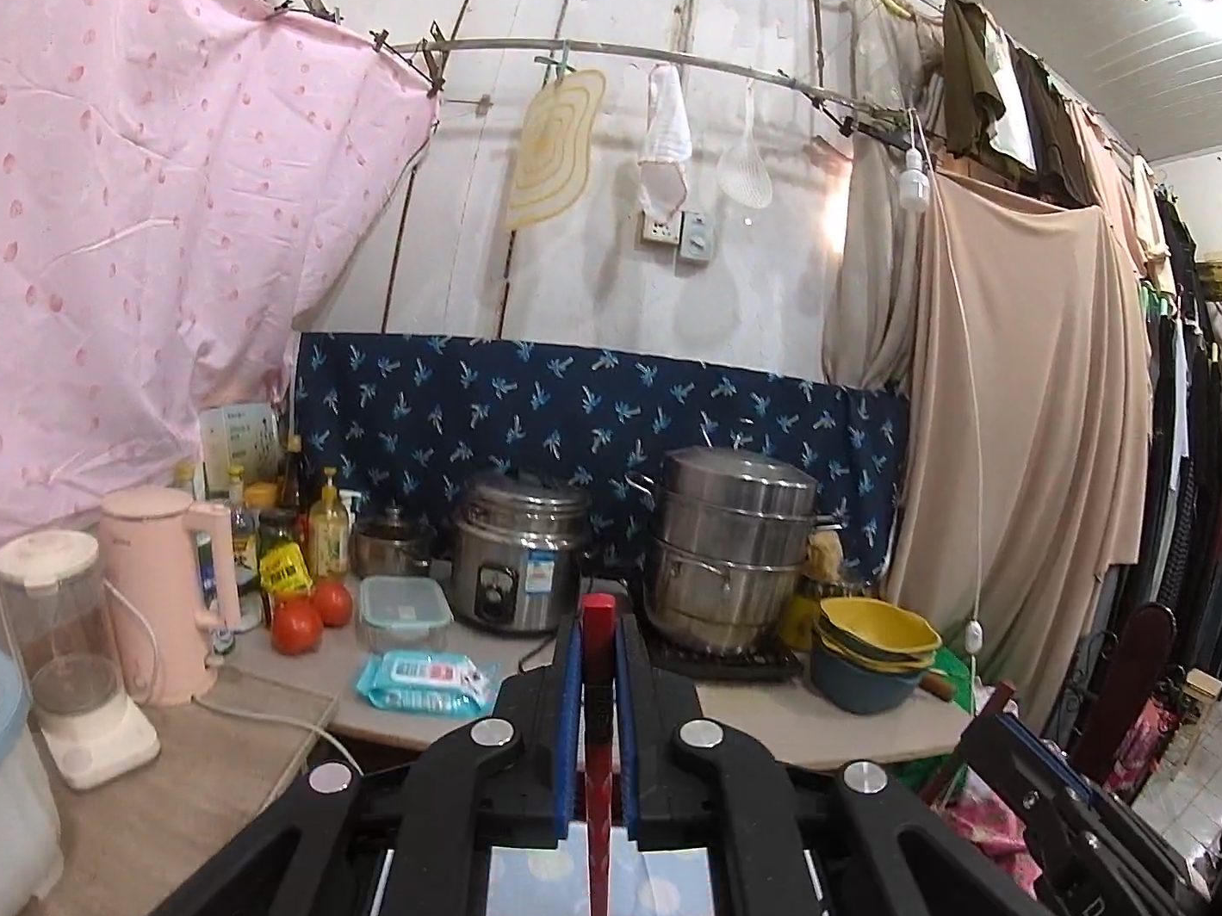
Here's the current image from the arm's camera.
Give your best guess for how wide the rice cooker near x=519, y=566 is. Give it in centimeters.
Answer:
21.8 cm
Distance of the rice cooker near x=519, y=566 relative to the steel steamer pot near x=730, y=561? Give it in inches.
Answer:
13.5 in
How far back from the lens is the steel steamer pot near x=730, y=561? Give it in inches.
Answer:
31.6 in
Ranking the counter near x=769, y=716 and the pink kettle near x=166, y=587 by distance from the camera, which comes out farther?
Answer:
The counter
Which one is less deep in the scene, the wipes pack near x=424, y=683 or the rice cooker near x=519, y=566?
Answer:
The wipes pack
